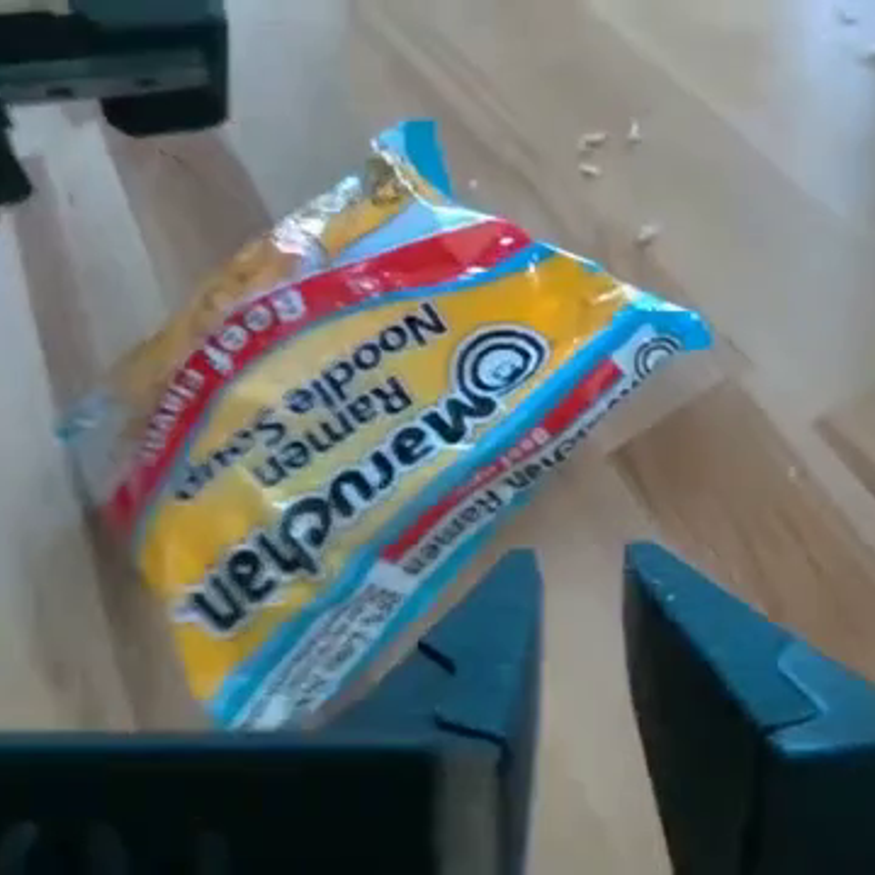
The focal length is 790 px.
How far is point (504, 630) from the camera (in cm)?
7.7
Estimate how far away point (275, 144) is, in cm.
28.2
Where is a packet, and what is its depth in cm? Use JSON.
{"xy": [314, 438], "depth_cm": 17.0}
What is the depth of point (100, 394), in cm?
19.9
